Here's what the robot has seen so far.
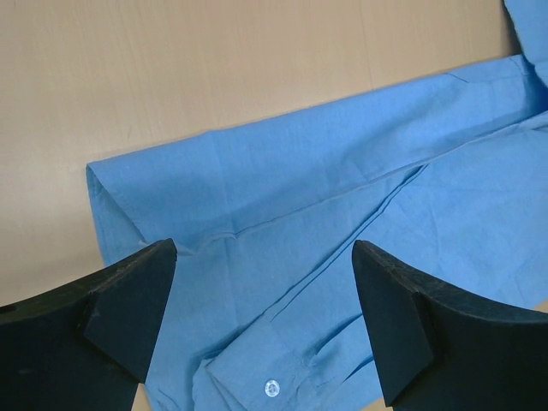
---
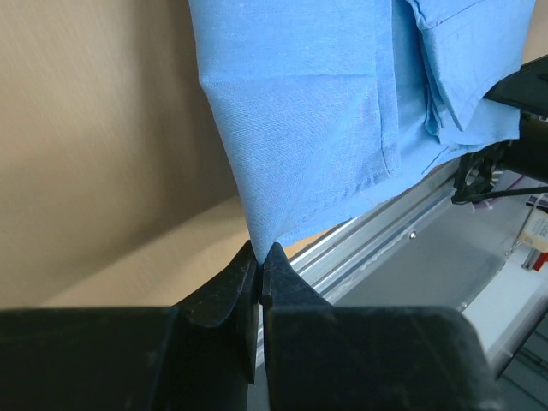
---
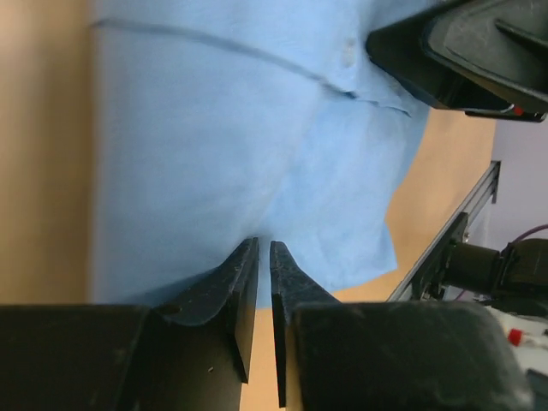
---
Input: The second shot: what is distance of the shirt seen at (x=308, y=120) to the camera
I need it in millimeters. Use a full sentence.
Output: The shirt seen at (x=308, y=120) has a depth from the camera of 125 mm.
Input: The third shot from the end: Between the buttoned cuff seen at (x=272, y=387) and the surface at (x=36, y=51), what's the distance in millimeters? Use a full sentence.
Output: From the buttoned cuff seen at (x=272, y=387) to the surface at (x=36, y=51) it is 281 mm.
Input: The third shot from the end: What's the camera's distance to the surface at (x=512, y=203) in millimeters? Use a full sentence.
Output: In camera coordinates, the surface at (x=512, y=203) has a depth of 324 mm.
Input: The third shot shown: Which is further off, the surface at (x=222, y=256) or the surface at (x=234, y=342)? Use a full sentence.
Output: Between the surface at (x=222, y=256) and the surface at (x=234, y=342), the one lying at greater depth is the surface at (x=222, y=256).
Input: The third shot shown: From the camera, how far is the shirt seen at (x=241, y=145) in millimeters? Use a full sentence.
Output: The shirt seen at (x=241, y=145) lies at roughly 131 mm from the camera.
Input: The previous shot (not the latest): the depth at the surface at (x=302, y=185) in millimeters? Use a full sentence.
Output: The scene depth at the surface at (x=302, y=185) is 139 mm.
